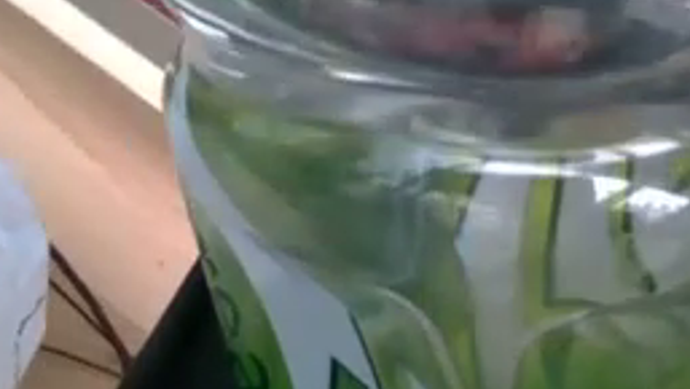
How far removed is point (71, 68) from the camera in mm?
606

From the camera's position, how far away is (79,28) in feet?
1.601

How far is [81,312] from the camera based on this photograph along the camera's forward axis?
1.850ft

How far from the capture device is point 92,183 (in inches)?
23.81

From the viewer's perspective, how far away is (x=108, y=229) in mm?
600

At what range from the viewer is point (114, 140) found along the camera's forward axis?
599 millimetres

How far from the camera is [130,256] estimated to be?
23.48 inches

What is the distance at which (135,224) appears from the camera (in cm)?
59.6

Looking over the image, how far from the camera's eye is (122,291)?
60.0cm
